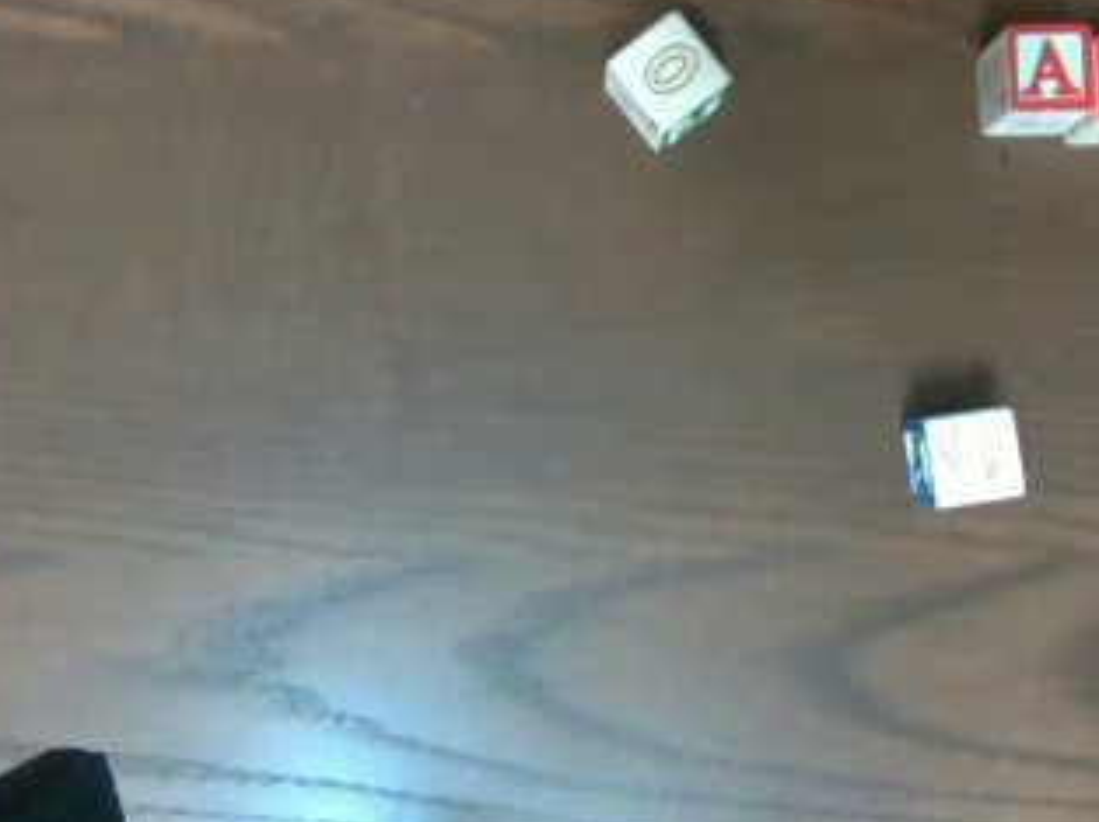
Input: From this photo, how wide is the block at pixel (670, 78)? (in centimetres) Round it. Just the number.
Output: 3
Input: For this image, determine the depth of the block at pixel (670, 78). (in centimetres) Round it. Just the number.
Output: 37
